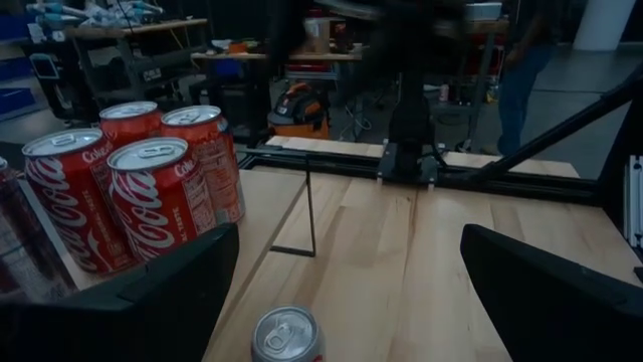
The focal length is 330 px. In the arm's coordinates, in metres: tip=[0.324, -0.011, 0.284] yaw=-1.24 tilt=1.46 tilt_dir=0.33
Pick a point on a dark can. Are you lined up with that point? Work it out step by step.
Dark can: at (36, 282)
Where the gripper would land if it went straight down: below the image
Gap right in the image: about -0.223 m
Gap up in the image: about 0.090 m
Image right, in the arm's axes = (cos(yaw), sin(yaw)) = (cos(-1.24), sin(-1.24)) = (0.325, -0.946)
Image up, in the arm's axes = (-sin(yaw), cos(yaw)) = (0.946, 0.325)
Move = gap right * image right + gap up * image up = -0.223 * (0.325, -0.946) + 0.090 * (0.946, 0.325) = (0.013, 0.240) m
Target = tip + move = (0.324, -0.011) + (0.013, 0.240) = (0.337, 0.229) m
Distance to move = sqrt(0.013^2 + 0.240^2) = 0.240 m
Lined up (within 0.02 m)? 0.240 >= 0.02, so no
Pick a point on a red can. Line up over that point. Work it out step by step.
Red can: at (159, 195)
Where the gripper would land if it went straight down: below the image
Gap right in the image: about -0.123 m
Gap up in the image: about 0.106 m
Image right, in the arm's axes = (cos(yaw), sin(yaw)) = (cos(-1.24), sin(-1.24)) = (0.325, -0.946)
Image up, in the arm's axes = (-sin(yaw), cos(yaw)) = (0.946, 0.325)
Move = gap right * image right + gap up * image up = -0.123 * (0.325, -0.946) + 0.106 * (0.946, 0.325) = (0.060, 0.151) m
Target = tip + move = (0.324, -0.011) + (0.060, 0.151) = (0.384, 0.140) m
Distance to move = sqrt(0.060^2 + 0.151^2) = 0.162 m
Lined up before moving (within 0.02 m)? 0.162 >= 0.02, so no
